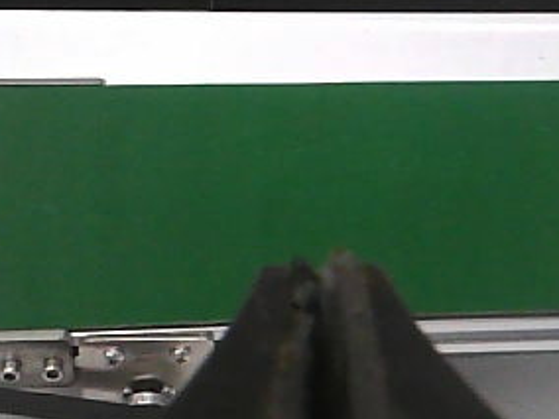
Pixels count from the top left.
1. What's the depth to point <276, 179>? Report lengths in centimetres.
Approx. 42.5 cm
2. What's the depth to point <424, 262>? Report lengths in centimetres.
Approx. 39.2 cm
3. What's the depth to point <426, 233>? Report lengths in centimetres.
Approx. 40.4 cm
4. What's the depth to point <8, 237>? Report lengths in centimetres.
Approx. 39.5 cm
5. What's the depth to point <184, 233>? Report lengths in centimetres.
Approx. 40.0 cm
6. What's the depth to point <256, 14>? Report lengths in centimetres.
Approx. 64.2 cm
